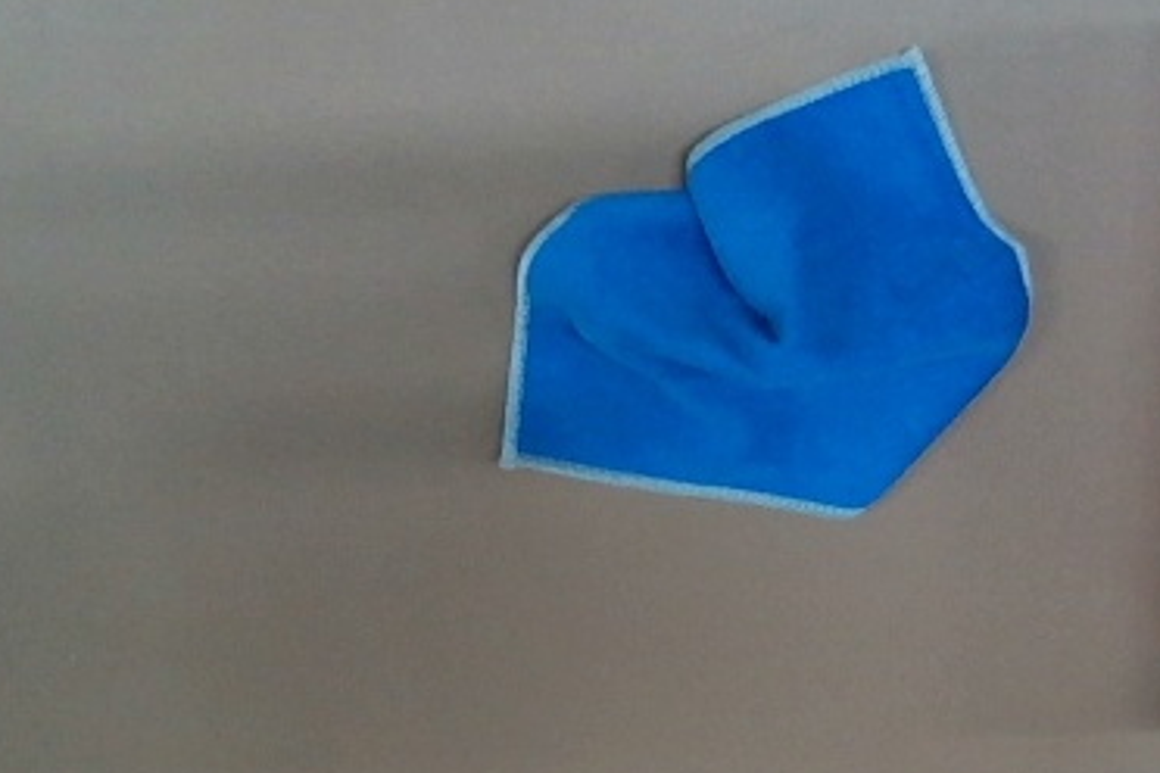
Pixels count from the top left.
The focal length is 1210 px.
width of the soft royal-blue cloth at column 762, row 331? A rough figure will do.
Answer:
Roughly 17 cm.
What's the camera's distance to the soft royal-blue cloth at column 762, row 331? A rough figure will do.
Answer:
Roughly 50 cm.
